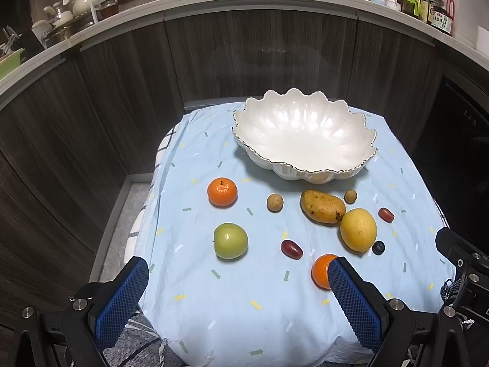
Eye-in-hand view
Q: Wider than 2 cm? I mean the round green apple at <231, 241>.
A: yes
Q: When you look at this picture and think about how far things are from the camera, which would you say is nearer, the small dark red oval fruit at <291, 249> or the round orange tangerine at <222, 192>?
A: the small dark red oval fruit
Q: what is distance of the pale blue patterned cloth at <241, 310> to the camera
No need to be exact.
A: 25 cm
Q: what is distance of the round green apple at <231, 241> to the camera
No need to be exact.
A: 27 cm
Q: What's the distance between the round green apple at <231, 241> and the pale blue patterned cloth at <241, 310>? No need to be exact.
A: 9 cm
